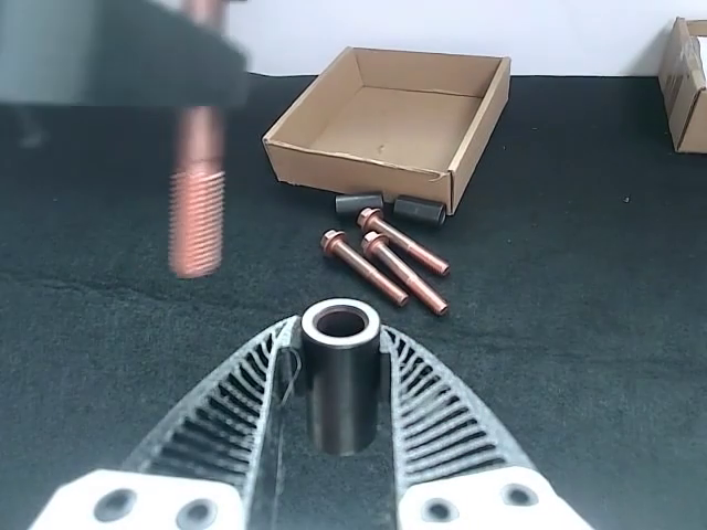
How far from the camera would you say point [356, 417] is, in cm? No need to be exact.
13 cm.
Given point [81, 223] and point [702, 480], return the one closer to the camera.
Point [702, 480].
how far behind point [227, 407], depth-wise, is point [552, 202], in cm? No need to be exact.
28 cm.
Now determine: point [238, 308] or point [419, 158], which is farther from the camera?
Point [419, 158].
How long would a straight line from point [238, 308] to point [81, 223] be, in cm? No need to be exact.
19 cm.
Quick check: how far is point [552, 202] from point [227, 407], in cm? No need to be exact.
34 cm.
